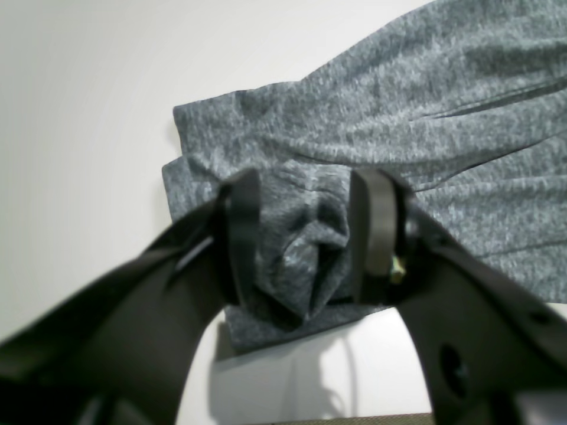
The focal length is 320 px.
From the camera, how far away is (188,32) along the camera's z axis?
26.6cm

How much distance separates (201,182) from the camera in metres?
0.237

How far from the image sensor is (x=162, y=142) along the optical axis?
26.5cm

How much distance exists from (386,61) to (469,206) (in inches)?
4.47

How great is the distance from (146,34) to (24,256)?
0.708 feet

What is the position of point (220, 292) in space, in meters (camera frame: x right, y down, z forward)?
(-0.019, 0.024, 0.099)

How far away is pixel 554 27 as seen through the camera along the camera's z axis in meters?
0.189

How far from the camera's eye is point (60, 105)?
0.297 meters

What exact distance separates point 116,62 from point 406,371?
1.079 feet

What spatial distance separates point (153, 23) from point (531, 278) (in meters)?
0.339

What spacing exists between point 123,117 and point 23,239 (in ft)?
0.458

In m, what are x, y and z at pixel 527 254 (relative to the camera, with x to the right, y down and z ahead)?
(0.153, 0.026, 0.187)

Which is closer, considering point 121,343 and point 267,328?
point 121,343

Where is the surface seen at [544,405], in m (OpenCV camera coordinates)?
(0.033, 0.025, 0.037)

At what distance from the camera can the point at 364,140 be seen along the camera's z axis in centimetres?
21.2

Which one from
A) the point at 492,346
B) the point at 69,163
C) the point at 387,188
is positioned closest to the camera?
the point at 492,346

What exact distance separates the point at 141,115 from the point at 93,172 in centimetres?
6.3

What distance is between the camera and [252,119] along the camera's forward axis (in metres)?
0.242

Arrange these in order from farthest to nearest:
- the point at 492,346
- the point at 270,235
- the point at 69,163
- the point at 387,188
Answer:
the point at 69,163, the point at 270,235, the point at 387,188, the point at 492,346

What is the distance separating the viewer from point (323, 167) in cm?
21.6

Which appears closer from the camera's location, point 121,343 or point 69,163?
point 121,343

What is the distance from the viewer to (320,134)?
229mm

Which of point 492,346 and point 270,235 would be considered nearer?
point 492,346
